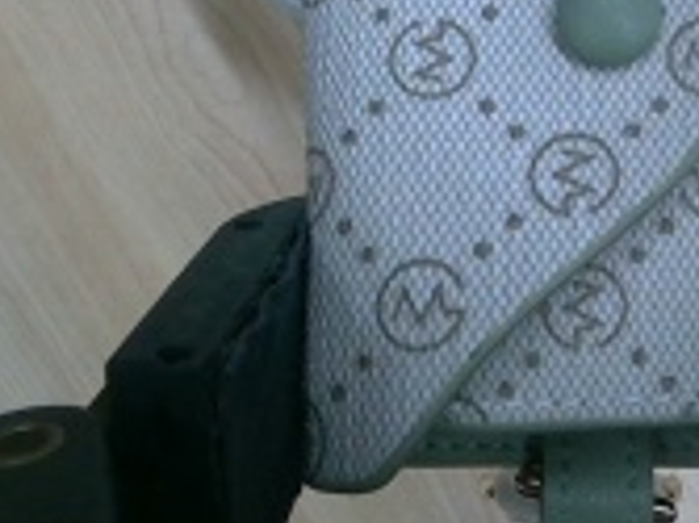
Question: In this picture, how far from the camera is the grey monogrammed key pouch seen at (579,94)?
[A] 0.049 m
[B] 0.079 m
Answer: [B]

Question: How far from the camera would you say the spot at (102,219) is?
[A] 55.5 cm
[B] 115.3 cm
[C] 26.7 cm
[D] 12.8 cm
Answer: [C]

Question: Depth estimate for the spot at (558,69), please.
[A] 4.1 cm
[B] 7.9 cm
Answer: [B]

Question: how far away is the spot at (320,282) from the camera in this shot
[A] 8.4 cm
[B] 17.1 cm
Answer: [A]

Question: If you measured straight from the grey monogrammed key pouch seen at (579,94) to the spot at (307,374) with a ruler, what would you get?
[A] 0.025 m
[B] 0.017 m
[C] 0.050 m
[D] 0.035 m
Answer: [D]

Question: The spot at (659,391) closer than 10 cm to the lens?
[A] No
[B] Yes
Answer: [B]

